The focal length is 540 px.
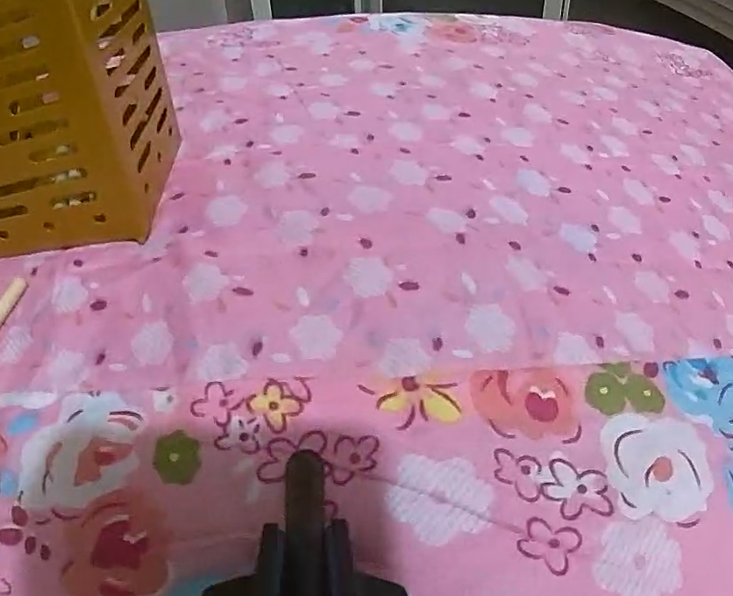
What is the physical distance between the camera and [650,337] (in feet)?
0.54

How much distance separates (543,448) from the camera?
136mm

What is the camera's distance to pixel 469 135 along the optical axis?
237 mm

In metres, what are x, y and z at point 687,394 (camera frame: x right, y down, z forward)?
(0.103, 0.025, 0.149)

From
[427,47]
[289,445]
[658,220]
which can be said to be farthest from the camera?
[427,47]

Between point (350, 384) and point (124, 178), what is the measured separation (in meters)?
0.11

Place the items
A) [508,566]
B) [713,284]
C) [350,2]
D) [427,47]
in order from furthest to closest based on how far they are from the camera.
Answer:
[350,2]
[427,47]
[713,284]
[508,566]

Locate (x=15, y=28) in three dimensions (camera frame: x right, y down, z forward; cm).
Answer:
(-10.1, -8.9, 12.5)

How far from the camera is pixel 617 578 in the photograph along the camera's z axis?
0.367ft

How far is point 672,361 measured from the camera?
6.17 inches

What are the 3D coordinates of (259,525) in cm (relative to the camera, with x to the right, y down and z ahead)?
(-2.6, 5.5, 12.1)

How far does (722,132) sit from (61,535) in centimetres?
38.2

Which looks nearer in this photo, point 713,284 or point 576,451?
point 576,451

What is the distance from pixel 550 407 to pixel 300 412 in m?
0.07

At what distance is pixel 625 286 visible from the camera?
17.8 cm

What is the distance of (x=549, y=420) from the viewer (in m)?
0.14

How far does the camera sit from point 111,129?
160mm

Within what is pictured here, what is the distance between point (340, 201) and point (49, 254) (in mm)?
116

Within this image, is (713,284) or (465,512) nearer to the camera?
(465,512)

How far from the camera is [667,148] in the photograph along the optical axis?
9.78 inches

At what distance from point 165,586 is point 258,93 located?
9.19 inches

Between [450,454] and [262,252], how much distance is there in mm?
93

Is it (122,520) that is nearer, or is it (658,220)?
(122,520)
